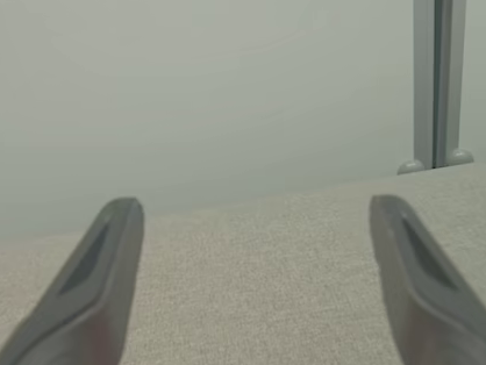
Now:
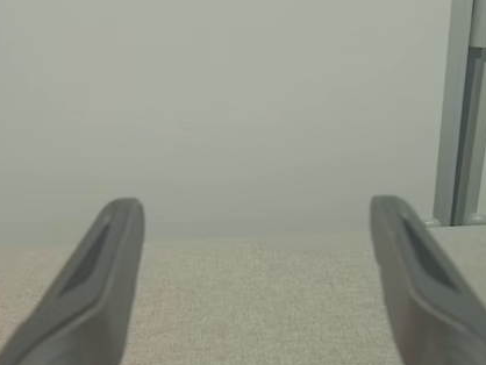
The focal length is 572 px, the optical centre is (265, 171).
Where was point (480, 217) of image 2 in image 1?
[464, 154]
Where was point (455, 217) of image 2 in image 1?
[436, 154]
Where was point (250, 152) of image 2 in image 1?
[216, 114]
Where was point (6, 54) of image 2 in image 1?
out of view
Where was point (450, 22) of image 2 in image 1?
out of view
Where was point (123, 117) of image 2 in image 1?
[75, 93]
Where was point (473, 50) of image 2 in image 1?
out of view
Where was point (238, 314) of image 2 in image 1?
[218, 297]
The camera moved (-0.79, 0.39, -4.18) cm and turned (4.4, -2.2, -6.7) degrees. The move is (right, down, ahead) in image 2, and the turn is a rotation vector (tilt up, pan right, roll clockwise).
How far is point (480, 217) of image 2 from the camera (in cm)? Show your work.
Match in image 1: (464, 154)
Lens distortion: small
With the camera's turn undone = (464, 154) rotated by (-4.4, 2.2, 6.7) degrees = (487, 223)
Shift in x = 487 - 480 = 7 px, too small to triangulate
Depth by eye ≈ 84.5 cm
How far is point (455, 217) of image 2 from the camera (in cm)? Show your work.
Match in image 1: (436, 154)
Lens distortion: small
With the camera's turn undone = (436, 154) rotated by (-4.4, 2.2, 6.7) degrees = (459, 220)
Shift in x = 459 - 455 = 4 px, too small to triangulate
Depth by eye ≈ 84.9 cm
